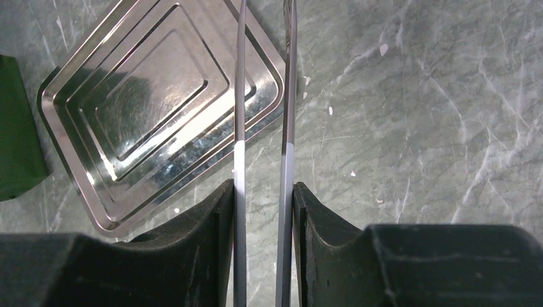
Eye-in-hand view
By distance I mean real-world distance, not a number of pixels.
How far is the spot at x=404, y=211 from the spot at x=344, y=162?
0.073 m
Tell me how far it is between the spot at x=387, y=123 and the spot at x=419, y=164.
0.048 m
What's the depth to the spot at x=422, y=219?
0.258 m
Distance of the spot at x=301, y=41 from the lens?
0.288 m
In this image, is the spot at x=419, y=164 over 0.2 m away from the camera?
Yes
